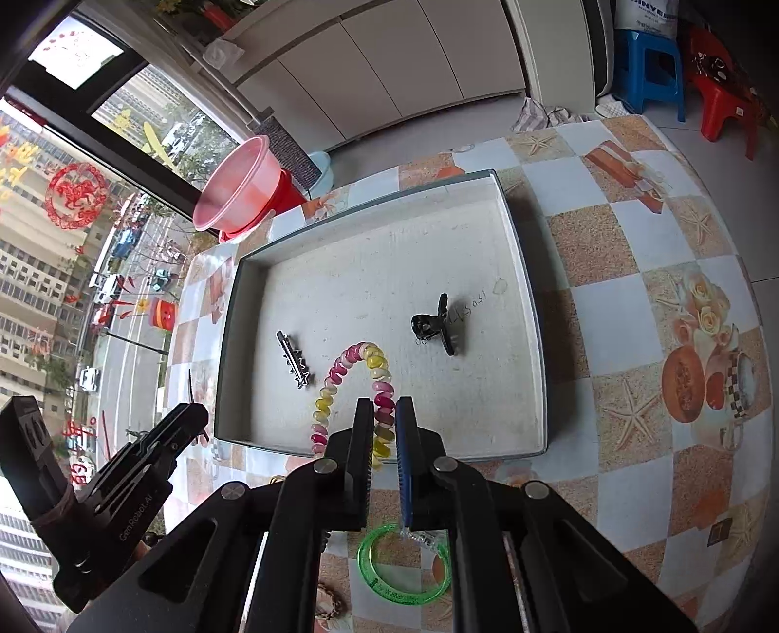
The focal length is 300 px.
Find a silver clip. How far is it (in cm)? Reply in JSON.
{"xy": [293, 354], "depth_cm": 27.1}
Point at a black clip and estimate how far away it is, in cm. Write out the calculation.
Pixel: (426, 326)
Edge pixels: (412, 329), (446, 324)
Apparent span = sqrt((446 - 412)**2 + (329 - 324)**2) = 34 px
Physical span ~ 2.6 cm
Depth = focal length * physical span / apparent span = 300 * 2.6 / 34 = 22.9 cm
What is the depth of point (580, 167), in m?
0.201
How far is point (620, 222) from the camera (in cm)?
17.2
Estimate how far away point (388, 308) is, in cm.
24.6
